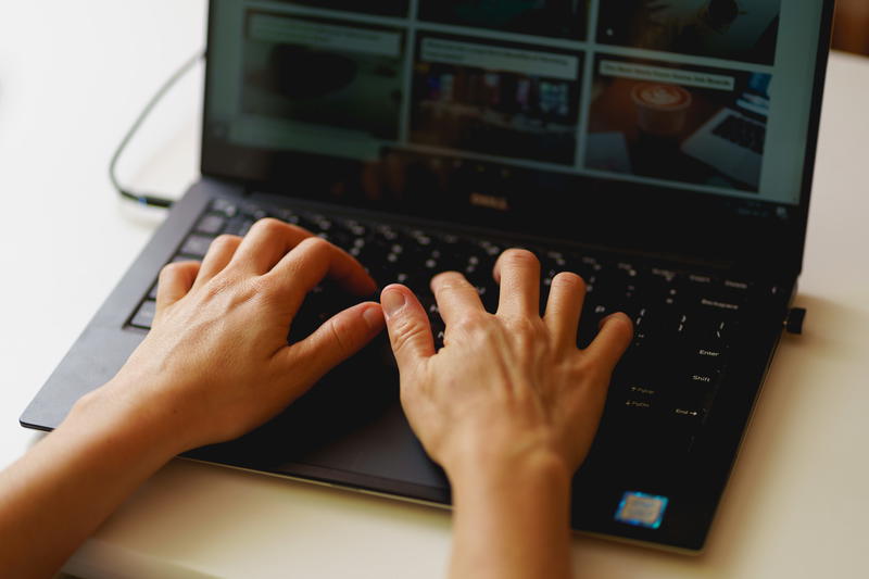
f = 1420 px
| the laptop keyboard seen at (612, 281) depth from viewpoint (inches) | 27 |
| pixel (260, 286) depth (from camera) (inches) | 26 |
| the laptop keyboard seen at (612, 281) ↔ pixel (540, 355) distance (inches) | 3 |
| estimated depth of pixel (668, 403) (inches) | 24 |
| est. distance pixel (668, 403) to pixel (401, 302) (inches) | 5 |
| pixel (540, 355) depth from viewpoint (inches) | 24 |
